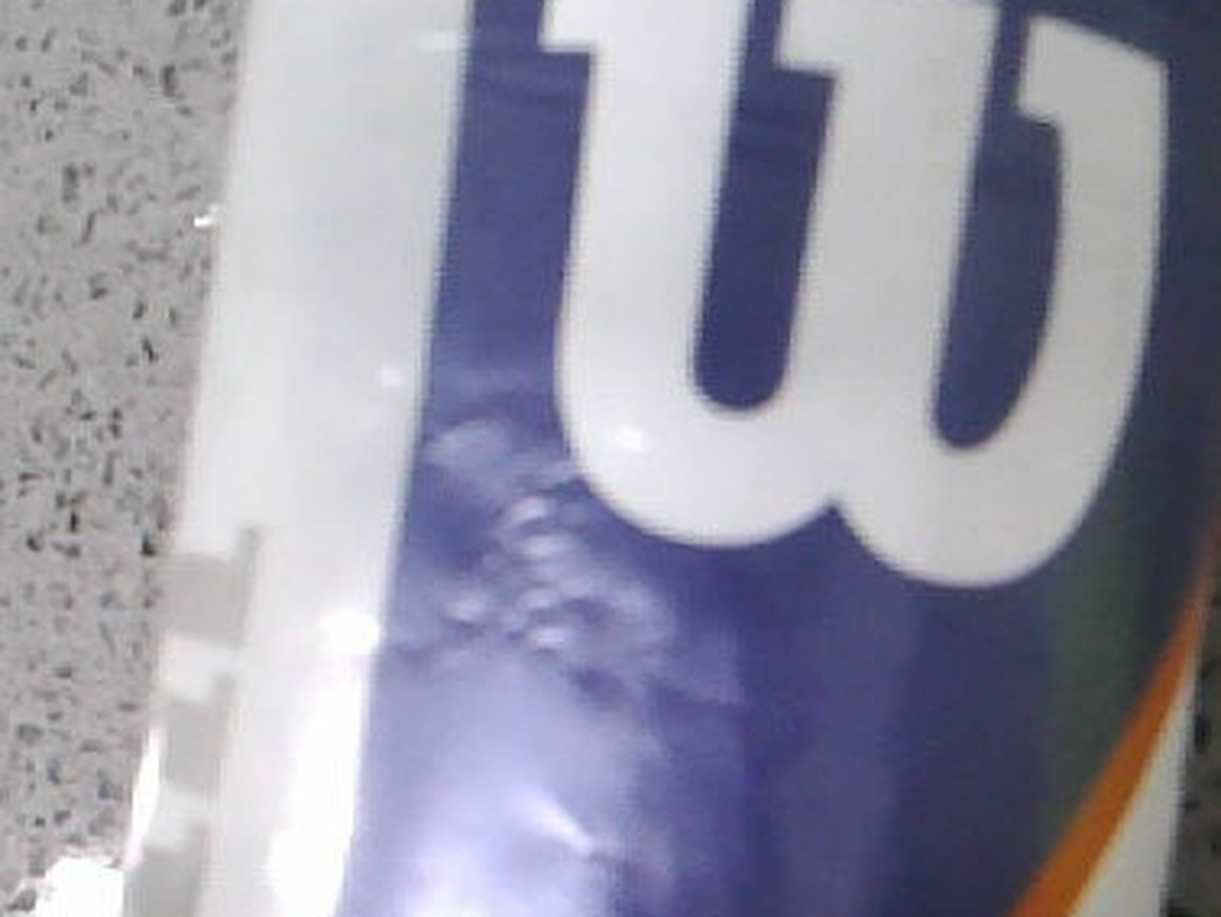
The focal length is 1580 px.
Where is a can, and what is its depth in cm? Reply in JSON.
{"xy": [652, 824], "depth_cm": 7.7}
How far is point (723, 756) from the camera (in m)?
0.077
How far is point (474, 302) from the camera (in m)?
0.078
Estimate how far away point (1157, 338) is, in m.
0.082
